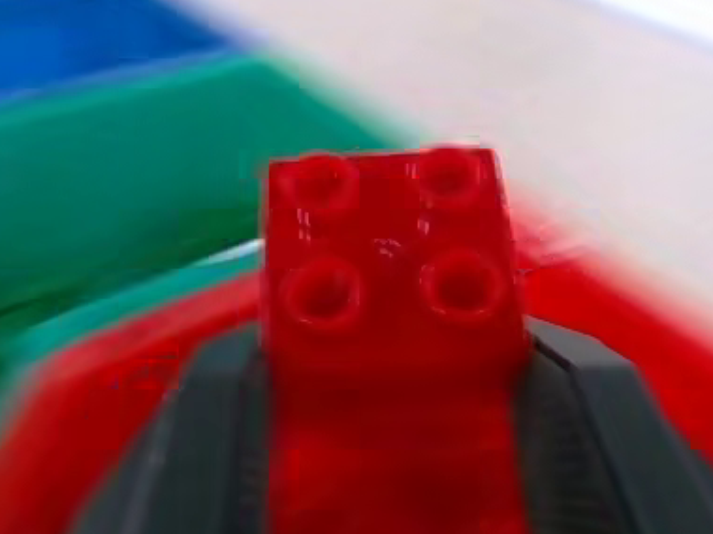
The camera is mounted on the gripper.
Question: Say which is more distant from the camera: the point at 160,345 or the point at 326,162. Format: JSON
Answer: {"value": "point at 160,345"}

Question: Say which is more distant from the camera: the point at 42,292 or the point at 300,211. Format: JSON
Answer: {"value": "point at 42,292"}

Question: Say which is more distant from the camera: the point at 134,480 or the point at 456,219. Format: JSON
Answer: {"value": "point at 456,219"}

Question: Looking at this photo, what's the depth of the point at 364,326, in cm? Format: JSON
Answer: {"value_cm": 8.8}

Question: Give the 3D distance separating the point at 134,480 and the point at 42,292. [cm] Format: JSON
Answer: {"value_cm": 23.5}

